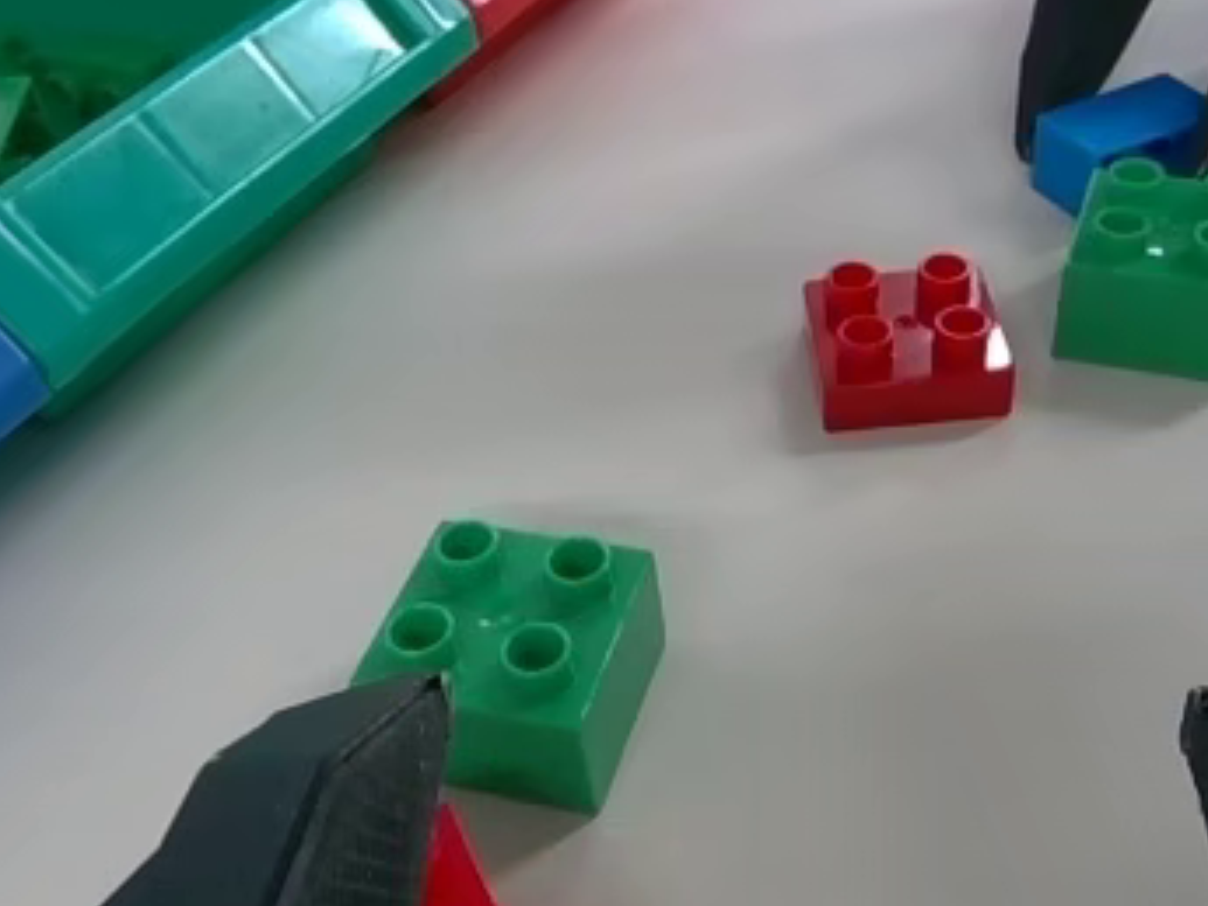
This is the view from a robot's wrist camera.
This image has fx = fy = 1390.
**Question:** Who is nearer to the camera, the red block @ (905, 341) or the green block @ (547, 634)?
**Answer:** Looking at the red block @ (905, 341) and the green block @ (547, 634), the camera sits closer to the green block.

**Question:** Give me the range from the camera to the blue block @ (1146, 120). (in millimeters)
**Answer:** Relative to the camera, the blue block @ (1146, 120) sits at a depth of 264 millimetres.

**Question:** Estimate the true distance between the red block @ (905, 341) and the blue block @ (1146, 120). (in millimeters)
**Answer:** Straight-line distance, the red block @ (905, 341) to the blue block @ (1146, 120): 78 millimetres.

**Question:** What gripper opening do I need for the red block @ (905, 341), in millimeters?
**Answer:** Side to side, the width of the red block @ (905, 341) is about 31 millimetres.

